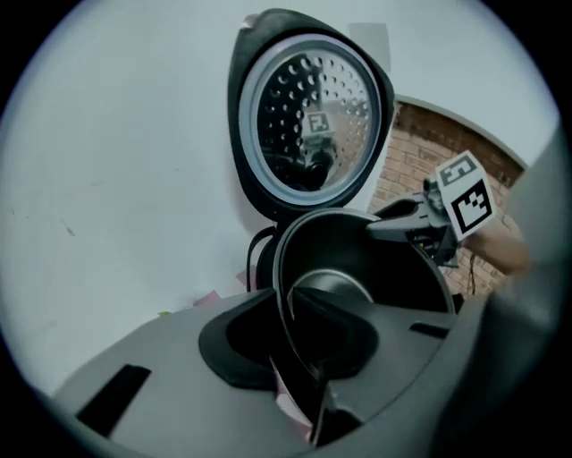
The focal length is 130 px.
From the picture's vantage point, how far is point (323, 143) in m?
0.167

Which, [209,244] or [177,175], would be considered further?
[209,244]

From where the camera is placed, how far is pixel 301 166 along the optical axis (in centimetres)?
17.6

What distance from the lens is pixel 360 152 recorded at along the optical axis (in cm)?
20.4

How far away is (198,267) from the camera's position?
0.744ft

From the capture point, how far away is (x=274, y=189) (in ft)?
0.564

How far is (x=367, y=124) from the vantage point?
0.170 metres

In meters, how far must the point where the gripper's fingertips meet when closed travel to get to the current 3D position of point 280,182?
0.129

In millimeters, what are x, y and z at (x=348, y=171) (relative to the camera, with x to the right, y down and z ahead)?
(115, -98, 221)

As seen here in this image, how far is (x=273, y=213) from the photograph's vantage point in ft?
0.602

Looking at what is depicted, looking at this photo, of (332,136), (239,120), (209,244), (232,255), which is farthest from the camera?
(232,255)

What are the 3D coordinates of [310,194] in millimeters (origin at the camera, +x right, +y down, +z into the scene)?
(43, -51, 214)

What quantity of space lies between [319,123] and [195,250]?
27.4cm

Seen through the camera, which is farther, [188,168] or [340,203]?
[340,203]

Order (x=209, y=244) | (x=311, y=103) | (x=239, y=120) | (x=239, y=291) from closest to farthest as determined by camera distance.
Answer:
1. (x=239, y=120)
2. (x=311, y=103)
3. (x=209, y=244)
4. (x=239, y=291)

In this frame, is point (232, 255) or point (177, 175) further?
point (232, 255)

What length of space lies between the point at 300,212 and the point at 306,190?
35 mm

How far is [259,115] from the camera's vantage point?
113mm

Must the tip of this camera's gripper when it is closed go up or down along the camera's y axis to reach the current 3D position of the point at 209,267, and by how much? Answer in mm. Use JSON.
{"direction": "down", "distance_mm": 31}

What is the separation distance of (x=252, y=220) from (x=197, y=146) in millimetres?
177

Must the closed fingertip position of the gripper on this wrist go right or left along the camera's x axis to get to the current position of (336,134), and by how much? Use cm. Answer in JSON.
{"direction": "right", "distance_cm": 6.7}

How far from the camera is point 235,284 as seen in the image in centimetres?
33.2

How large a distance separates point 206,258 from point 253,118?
0.239 meters

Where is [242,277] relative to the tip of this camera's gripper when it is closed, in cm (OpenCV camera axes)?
(-11.9, 8.5, 22.7)

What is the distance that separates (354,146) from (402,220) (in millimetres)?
140

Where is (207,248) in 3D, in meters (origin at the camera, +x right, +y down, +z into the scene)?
(-0.142, 0.042, 0.228)

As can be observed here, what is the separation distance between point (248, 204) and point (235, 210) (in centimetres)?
3.0
